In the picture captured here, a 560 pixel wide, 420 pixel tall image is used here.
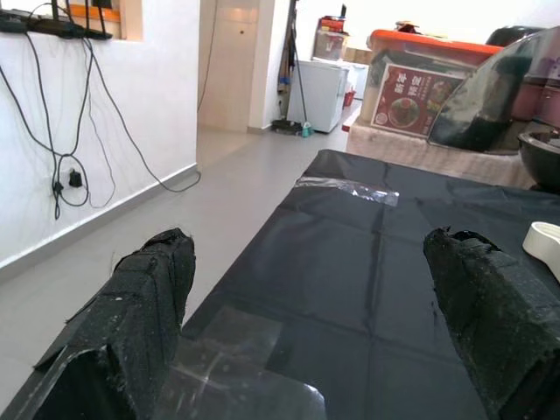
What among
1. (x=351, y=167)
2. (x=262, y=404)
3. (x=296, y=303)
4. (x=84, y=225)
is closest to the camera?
(x=262, y=404)

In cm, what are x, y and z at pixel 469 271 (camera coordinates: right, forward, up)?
(4.3, 8.1, -1.4)

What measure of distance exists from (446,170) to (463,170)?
1.60 inches

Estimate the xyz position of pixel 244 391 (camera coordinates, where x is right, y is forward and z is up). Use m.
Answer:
(-0.022, 0.212, -0.109)

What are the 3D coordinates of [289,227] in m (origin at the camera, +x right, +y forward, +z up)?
(0.009, 0.402, -0.023)

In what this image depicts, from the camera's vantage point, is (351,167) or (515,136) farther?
(515,136)

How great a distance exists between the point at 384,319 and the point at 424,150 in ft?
2.565

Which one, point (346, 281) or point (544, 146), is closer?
point (346, 281)

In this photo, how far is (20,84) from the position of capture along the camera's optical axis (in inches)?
39.53

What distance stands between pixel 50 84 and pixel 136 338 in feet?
4.246

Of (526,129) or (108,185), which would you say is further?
(108,185)

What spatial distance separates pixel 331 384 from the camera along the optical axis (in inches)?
8.94

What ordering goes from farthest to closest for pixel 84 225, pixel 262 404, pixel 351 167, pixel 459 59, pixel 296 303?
1. pixel 84 225
2. pixel 459 59
3. pixel 351 167
4. pixel 296 303
5. pixel 262 404

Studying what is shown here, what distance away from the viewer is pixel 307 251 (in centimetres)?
36.2

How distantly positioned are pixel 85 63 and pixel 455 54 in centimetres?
114.1

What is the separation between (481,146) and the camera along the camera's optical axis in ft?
3.094

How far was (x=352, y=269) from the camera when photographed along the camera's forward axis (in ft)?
1.132

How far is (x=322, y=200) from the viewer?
479mm

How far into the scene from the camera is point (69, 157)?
1224mm

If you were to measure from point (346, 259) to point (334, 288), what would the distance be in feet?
0.170

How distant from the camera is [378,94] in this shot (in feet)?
3.252

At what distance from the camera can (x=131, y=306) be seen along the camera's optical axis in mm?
66

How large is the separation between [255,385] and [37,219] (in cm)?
122.8
